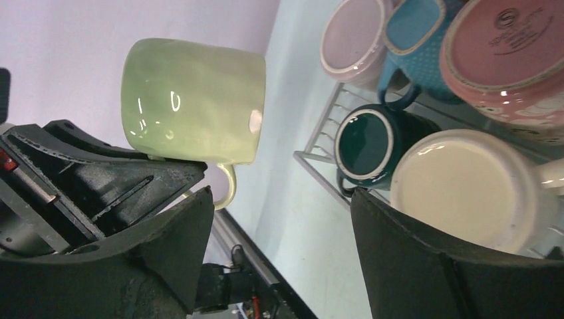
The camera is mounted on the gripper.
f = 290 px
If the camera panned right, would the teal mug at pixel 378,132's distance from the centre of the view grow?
no

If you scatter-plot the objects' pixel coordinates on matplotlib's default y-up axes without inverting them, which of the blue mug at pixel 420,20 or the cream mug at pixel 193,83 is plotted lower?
the blue mug

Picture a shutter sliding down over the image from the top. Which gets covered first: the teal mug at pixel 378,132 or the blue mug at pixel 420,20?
the blue mug

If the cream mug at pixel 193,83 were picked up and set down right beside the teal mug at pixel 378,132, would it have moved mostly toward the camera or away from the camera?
away from the camera

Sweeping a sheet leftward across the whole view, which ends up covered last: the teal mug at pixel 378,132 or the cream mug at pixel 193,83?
the cream mug

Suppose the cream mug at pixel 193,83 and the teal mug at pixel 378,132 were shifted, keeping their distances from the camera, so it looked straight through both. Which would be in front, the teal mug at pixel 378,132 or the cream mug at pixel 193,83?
the cream mug

